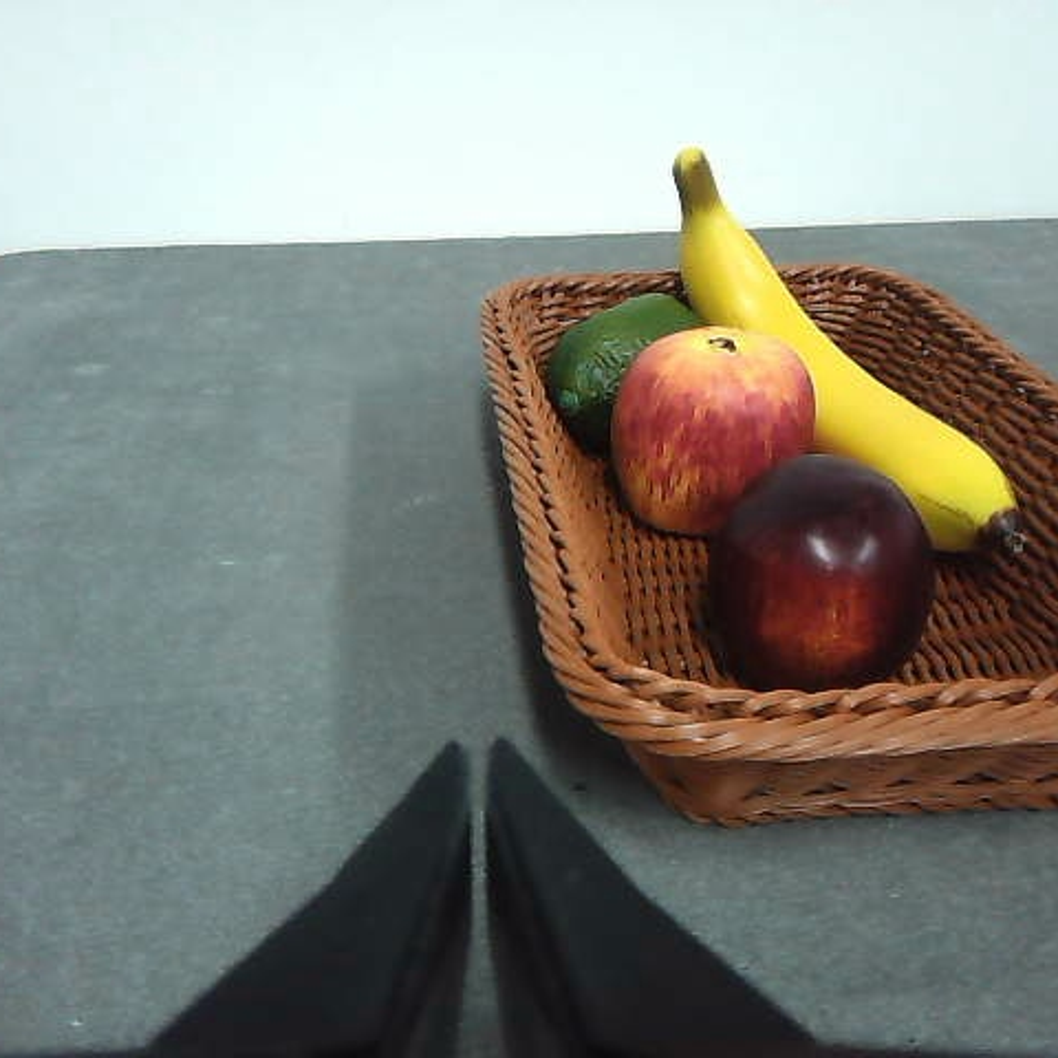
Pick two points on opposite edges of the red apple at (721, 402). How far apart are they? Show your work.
Actual size ≈ 7.4 cm
Edges: (622, 489), (786, 346)
Size in the image = √((786 - 622)² + (489 - 346)²) = 218 px
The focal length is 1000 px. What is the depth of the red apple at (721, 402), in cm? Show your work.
Depth = focal length · actual size / size in the image = 1000 · 7.4 / 218 = 33.9 cm
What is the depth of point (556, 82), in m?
0.662
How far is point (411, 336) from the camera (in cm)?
55.2
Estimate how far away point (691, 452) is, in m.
0.329
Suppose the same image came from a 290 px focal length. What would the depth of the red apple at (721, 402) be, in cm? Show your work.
Depth = focal length · actual size / size in the image = 290 · 7.4 / 218 = 9.8 cm
